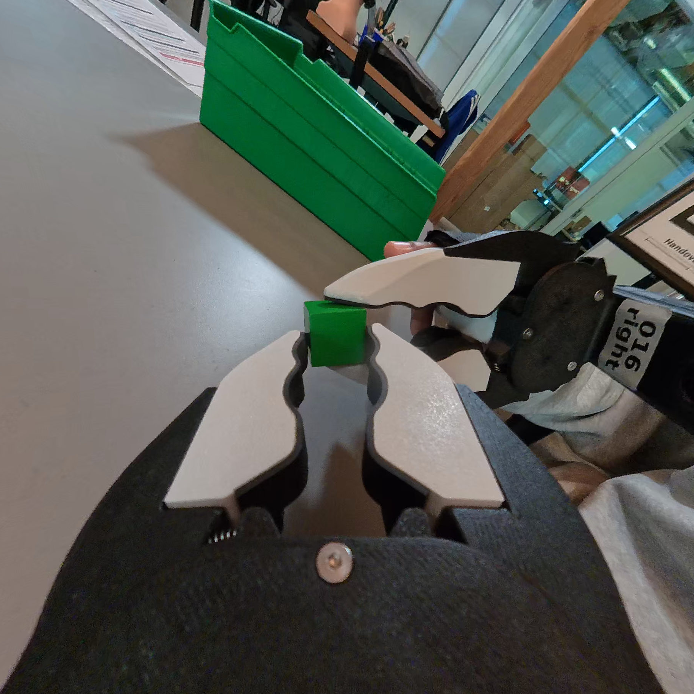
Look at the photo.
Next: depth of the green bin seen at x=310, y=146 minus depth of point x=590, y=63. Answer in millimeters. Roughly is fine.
about -4020 mm

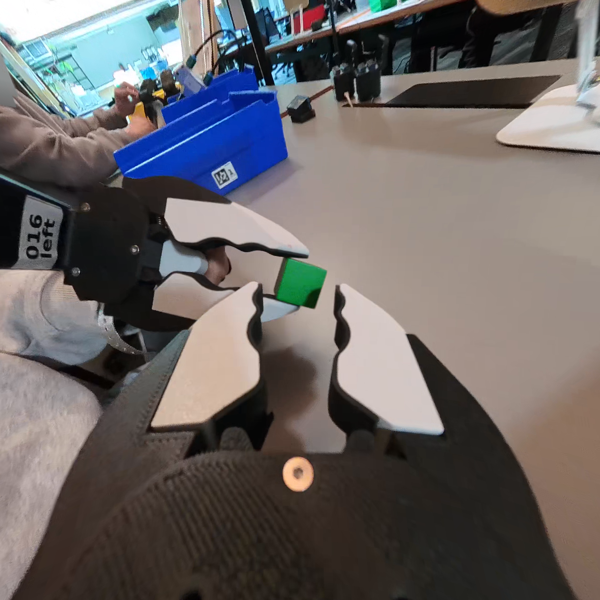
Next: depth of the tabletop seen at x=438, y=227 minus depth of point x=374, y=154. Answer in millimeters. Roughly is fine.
about -142 mm

